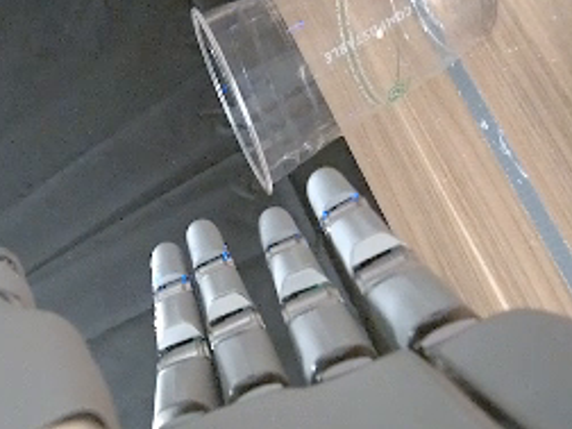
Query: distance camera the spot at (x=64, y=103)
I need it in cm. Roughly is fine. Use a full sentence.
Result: The estimated depth of the spot at (x=64, y=103) from the camera is 61 cm.
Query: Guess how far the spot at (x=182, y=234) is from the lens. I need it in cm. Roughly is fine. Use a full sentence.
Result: The camera sees the spot at (x=182, y=234) at a depth of 57 cm.
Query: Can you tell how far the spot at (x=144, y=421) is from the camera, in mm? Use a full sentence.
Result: Seen from the camera, the spot at (x=144, y=421) lies at a depth of 536 mm.
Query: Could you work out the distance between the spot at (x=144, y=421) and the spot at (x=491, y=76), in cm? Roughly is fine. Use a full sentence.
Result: From the spot at (x=144, y=421) to the spot at (x=491, y=76) it is 45 cm.
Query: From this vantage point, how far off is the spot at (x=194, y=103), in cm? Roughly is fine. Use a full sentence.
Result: The depth of the spot at (x=194, y=103) is 60 cm.
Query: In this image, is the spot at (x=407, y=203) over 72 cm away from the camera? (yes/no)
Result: No.
